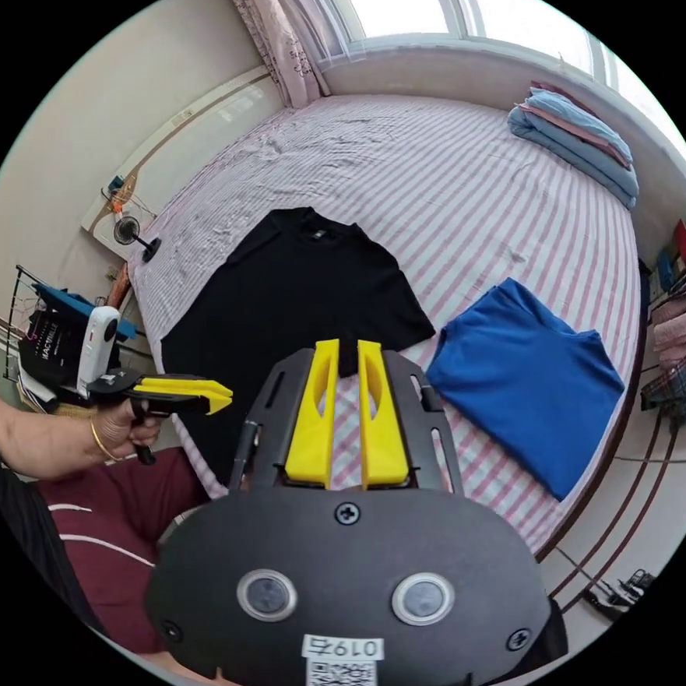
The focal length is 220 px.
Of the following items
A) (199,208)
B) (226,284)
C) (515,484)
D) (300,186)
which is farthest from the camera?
(199,208)

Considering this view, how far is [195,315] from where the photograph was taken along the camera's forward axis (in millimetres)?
716

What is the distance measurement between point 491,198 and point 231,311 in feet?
3.01

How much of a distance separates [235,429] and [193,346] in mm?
358

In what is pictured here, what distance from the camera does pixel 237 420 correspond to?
1.665 feet

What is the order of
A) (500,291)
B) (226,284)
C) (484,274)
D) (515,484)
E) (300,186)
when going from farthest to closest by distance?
(300,186), (226,284), (484,274), (500,291), (515,484)

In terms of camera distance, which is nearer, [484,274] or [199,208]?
[484,274]

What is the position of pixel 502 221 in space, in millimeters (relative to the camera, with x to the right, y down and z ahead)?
(459, -354, 470)

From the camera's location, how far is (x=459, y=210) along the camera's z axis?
20.73 inches

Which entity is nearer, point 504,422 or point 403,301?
point 504,422

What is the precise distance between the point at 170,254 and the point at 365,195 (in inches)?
48.06

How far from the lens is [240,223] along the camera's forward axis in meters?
0.86

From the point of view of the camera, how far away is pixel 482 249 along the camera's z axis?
467 millimetres

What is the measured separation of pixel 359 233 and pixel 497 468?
2.133 feet

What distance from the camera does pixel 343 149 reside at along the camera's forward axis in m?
0.81

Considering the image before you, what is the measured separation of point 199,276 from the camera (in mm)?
820

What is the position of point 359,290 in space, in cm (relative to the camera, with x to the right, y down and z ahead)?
(4.0, -13.1, 52.7)

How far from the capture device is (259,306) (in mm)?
616

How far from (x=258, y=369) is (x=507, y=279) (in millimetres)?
638

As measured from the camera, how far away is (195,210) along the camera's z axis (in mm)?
1127

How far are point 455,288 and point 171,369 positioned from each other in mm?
951

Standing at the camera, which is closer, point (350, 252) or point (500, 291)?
point (500, 291)

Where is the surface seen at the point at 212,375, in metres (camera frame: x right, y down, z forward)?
(-0.391, 0.096, 0.584)
